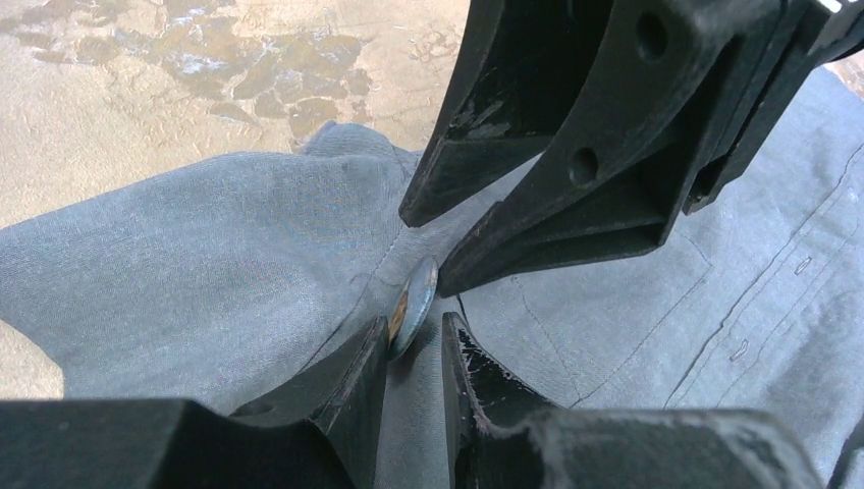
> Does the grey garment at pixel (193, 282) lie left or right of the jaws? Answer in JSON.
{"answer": "left"}
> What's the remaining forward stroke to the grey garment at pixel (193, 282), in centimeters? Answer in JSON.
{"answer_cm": 1.1}
